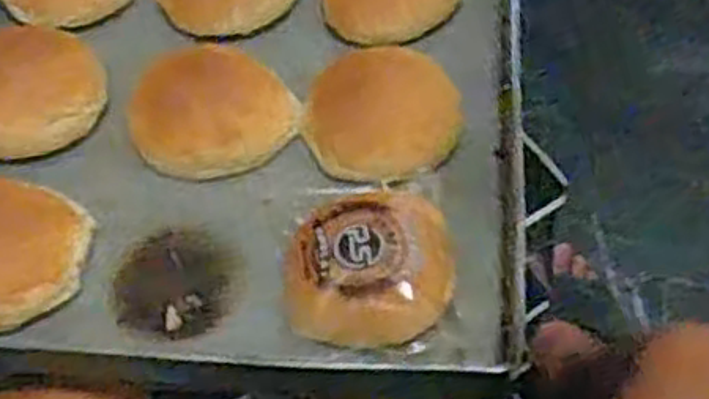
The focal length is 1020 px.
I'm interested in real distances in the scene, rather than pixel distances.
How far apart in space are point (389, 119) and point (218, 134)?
0.360ft

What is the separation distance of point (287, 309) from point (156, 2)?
0.28 metres

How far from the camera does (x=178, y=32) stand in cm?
73.9

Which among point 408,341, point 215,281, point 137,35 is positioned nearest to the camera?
point 408,341

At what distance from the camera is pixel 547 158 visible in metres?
0.67

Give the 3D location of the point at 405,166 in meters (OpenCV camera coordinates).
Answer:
(0.032, -0.021, 0.639)

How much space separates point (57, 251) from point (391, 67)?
0.24 metres

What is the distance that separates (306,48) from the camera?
725mm

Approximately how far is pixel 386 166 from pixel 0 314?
0.805 ft

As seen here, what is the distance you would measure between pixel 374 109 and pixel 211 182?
0.379 ft

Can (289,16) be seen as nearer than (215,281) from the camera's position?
No

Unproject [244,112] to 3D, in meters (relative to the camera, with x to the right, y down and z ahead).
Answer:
(-0.070, -0.056, 0.656)

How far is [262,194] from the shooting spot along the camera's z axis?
2.156 feet

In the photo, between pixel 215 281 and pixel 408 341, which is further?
pixel 215 281

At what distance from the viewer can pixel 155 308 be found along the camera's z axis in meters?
0.62

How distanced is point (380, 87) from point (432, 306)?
0.16 m

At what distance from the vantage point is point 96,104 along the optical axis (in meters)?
0.68

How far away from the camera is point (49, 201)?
0.62 metres

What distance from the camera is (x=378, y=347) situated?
1.865 feet

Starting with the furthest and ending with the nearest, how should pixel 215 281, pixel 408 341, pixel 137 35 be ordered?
pixel 137 35, pixel 215 281, pixel 408 341

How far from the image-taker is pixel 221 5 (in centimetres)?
74.4

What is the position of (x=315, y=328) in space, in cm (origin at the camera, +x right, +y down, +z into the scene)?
(-2.2, 7.4, 58.2)

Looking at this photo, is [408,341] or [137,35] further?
[137,35]
